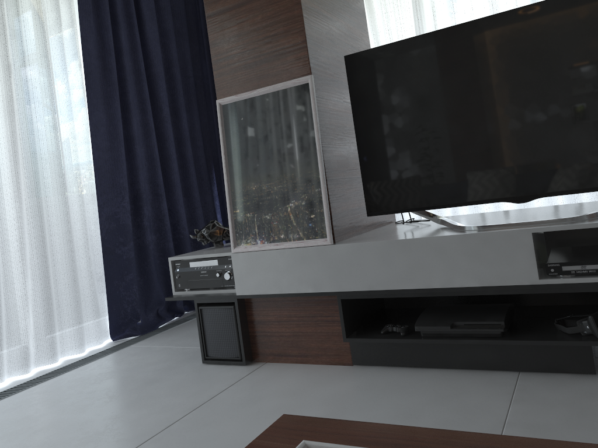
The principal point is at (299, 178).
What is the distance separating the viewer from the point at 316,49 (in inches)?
87.5

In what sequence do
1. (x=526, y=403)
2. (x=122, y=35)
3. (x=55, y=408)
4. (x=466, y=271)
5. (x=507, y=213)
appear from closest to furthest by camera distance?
(x=526, y=403) → (x=466, y=271) → (x=55, y=408) → (x=507, y=213) → (x=122, y=35)

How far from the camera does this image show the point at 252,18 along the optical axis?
2274 millimetres

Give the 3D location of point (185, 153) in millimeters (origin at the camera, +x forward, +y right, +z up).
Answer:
(3875, -849, 183)

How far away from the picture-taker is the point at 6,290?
2.64 metres

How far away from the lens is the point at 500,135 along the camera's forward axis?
1940mm

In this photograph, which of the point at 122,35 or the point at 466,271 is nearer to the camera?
the point at 466,271

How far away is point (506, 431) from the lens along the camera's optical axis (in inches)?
55.6

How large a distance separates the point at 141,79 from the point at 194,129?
627 millimetres

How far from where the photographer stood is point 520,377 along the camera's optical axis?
176 centimetres

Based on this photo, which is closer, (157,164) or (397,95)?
(397,95)

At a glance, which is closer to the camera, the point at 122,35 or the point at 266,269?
the point at 266,269

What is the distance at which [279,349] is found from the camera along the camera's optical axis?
2.27 m

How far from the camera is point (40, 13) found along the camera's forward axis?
295 centimetres

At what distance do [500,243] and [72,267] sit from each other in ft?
7.54

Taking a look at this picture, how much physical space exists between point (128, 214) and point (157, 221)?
0.28 meters

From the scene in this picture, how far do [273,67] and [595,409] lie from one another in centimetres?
167

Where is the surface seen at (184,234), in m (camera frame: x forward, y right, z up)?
(3.71, -0.82, -0.40)

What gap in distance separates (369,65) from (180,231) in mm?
2092

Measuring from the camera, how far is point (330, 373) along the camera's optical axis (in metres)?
2.05

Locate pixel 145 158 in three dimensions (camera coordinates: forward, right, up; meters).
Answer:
(3.54, -1.05, 0.13)

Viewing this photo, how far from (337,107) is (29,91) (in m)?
1.76

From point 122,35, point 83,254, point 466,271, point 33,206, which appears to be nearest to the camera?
point 466,271
